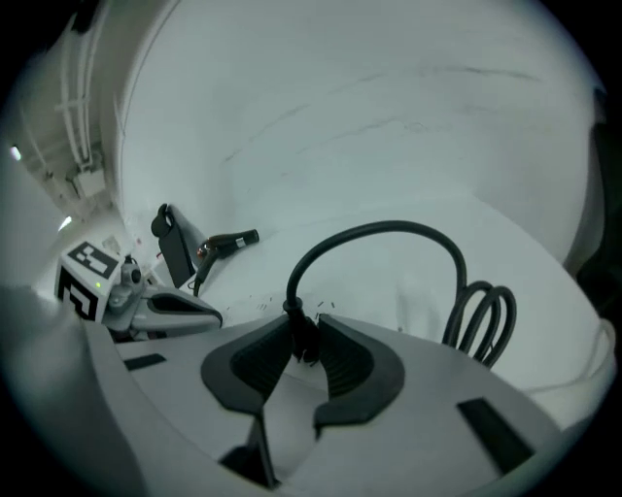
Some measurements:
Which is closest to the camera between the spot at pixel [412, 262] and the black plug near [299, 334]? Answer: black plug near [299, 334]
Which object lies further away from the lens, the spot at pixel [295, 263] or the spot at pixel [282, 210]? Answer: spot at pixel [282, 210]
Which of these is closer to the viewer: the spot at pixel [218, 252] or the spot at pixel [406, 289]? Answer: spot at pixel [406, 289]
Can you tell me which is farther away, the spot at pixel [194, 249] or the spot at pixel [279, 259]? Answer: spot at pixel [194, 249]
